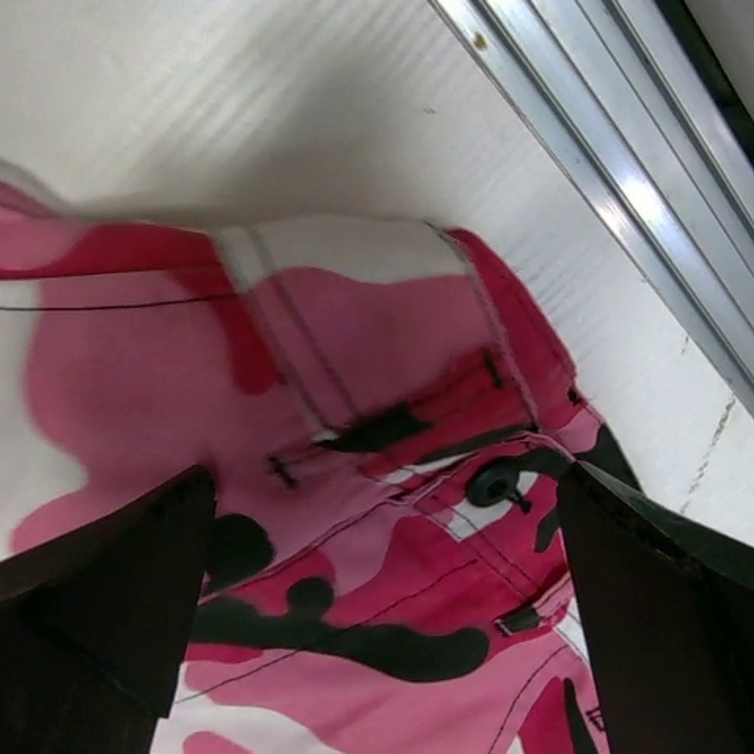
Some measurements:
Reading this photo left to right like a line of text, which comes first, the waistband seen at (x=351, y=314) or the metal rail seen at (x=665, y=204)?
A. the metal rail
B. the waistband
B
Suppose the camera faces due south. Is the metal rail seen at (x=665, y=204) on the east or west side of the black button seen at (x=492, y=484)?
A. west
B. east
A
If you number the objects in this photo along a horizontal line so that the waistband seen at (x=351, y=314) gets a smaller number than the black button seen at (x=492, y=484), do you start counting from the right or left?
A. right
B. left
B
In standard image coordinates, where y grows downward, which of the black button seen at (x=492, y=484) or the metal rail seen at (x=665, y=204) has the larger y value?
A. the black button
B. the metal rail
A
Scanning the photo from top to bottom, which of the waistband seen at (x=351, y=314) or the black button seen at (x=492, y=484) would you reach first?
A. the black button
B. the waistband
B
